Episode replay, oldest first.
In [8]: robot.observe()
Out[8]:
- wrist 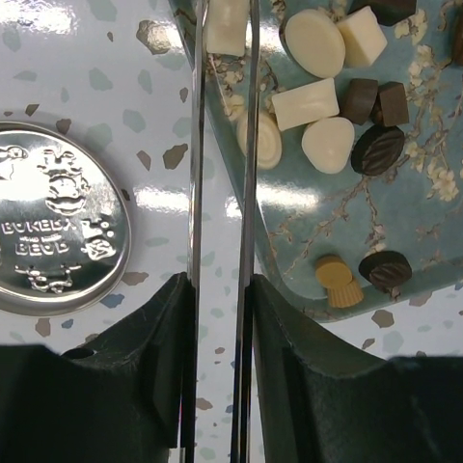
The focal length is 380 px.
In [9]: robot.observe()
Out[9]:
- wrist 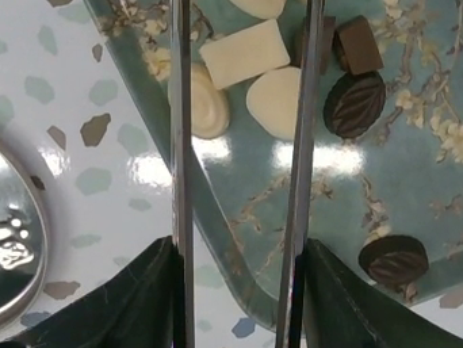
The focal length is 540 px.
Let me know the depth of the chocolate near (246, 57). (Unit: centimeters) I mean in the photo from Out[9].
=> approx. 24 cm
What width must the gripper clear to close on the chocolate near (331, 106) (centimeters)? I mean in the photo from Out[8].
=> approx. 2 cm
